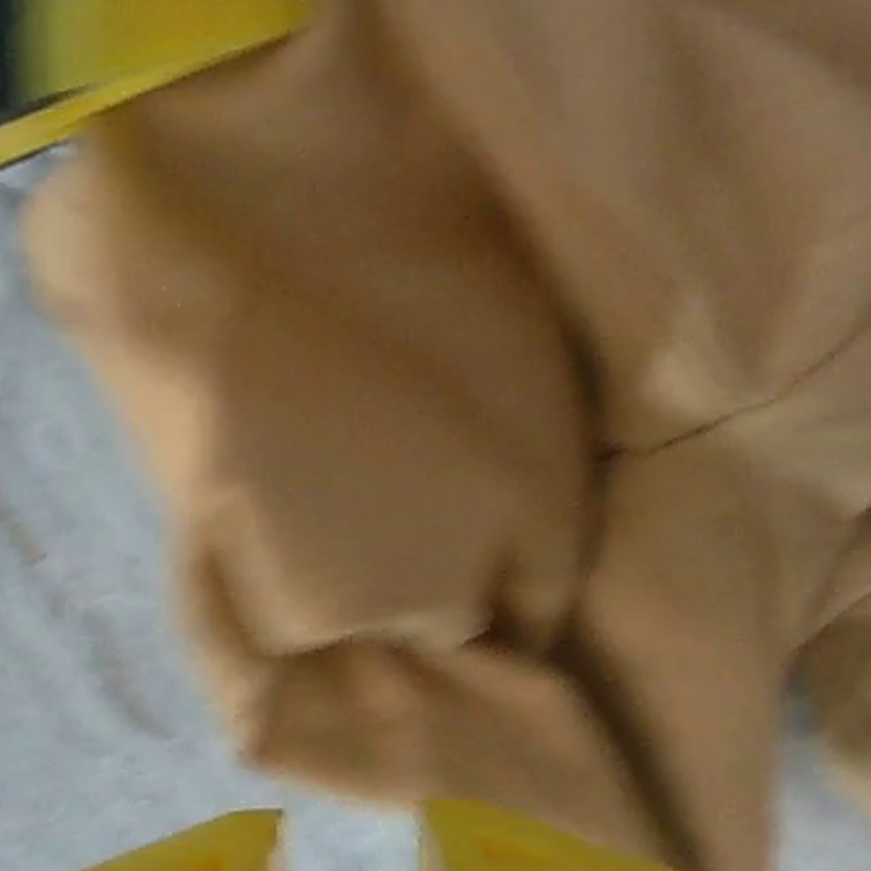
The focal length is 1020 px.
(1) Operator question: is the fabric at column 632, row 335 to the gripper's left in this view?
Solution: no
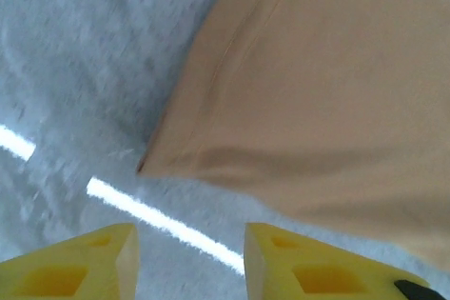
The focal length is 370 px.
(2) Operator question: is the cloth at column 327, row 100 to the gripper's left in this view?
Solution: no
